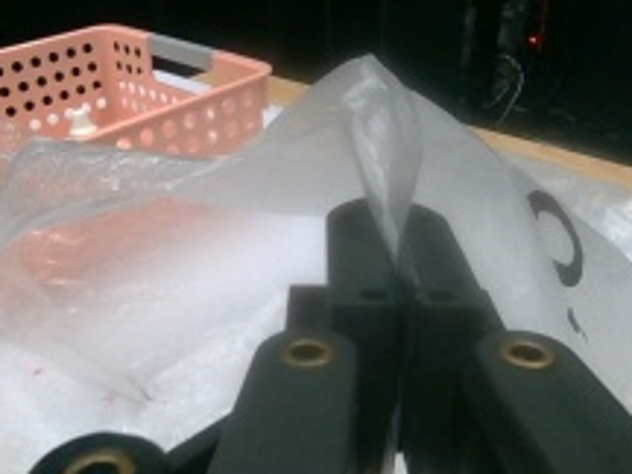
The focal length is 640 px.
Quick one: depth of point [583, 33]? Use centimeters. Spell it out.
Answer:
one hundred seventy-four centimetres
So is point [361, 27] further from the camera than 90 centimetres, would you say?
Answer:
yes
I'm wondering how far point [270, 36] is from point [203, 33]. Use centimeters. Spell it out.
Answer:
eighteen centimetres
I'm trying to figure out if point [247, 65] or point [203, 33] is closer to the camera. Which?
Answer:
point [247, 65]
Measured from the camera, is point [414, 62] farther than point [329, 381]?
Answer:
yes
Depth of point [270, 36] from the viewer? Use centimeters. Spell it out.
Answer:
one hundred forty-nine centimetres
